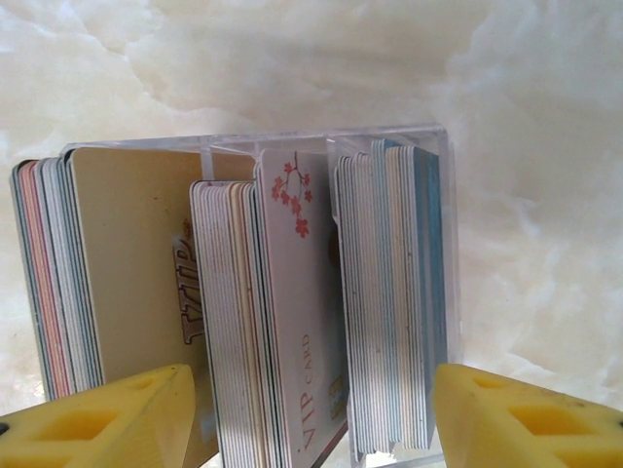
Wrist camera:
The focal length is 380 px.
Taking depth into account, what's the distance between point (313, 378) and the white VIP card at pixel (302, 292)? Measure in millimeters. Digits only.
24
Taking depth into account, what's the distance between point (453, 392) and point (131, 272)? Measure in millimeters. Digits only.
76
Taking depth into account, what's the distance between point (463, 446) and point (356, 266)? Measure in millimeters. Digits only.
47
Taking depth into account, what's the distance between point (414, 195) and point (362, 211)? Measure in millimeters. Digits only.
14
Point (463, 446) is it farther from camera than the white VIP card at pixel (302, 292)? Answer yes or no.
No.
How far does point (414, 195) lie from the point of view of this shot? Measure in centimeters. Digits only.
10.0
